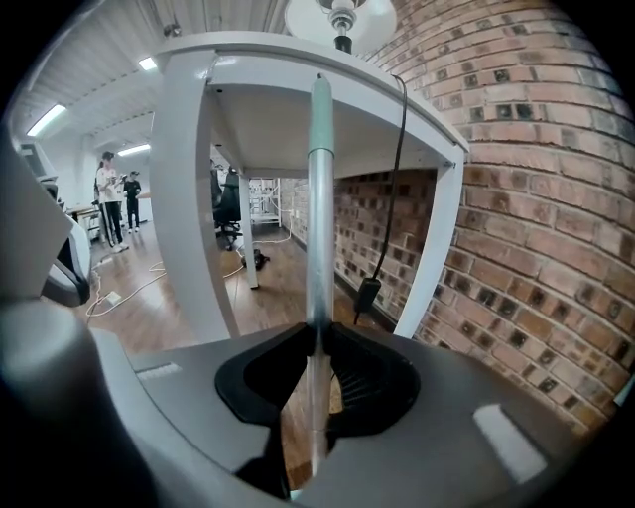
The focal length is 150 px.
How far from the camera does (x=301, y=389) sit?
0.390 metres

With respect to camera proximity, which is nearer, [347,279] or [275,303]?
[275,303]

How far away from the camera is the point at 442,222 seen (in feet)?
1.002

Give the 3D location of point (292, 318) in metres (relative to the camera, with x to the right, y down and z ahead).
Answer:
(-0.138, 0.343, 0.708)

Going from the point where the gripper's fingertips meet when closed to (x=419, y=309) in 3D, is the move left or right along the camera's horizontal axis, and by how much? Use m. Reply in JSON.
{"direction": "right", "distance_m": 0.308}

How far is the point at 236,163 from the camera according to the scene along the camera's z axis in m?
0.442

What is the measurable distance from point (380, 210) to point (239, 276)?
1.046 meters

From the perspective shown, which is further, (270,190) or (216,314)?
(270,190)

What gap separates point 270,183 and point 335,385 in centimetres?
331.0

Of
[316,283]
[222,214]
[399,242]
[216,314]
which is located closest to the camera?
[316,283]

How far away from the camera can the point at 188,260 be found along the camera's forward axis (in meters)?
0.121

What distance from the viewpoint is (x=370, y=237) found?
687 mm

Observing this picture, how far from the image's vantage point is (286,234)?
7.500ft

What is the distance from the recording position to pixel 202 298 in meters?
0.138

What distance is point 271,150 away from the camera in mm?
416

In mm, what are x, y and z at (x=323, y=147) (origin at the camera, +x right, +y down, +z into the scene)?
(3, -84, 108)

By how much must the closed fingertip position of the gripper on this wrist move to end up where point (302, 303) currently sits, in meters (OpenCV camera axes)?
(-0.093, 0.247, 0.720)

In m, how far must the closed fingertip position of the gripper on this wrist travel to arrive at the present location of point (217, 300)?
0.117

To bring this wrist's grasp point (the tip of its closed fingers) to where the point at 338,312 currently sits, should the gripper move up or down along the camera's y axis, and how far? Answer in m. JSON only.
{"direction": "down", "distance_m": 0.277}

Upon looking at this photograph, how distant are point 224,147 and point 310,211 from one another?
0.320 m

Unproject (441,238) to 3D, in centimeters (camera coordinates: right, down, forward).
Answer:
(30.4, -3.0, 31.6)

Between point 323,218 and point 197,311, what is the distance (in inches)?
6.91

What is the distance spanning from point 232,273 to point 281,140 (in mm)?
1070

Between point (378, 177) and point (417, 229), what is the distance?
290mm

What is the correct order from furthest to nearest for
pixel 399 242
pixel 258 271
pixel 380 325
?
pixel 258 271
pixel 380 325
pixel 399 242

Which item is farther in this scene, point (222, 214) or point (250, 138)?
point (222, 214)

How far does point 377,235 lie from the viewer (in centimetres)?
64.5
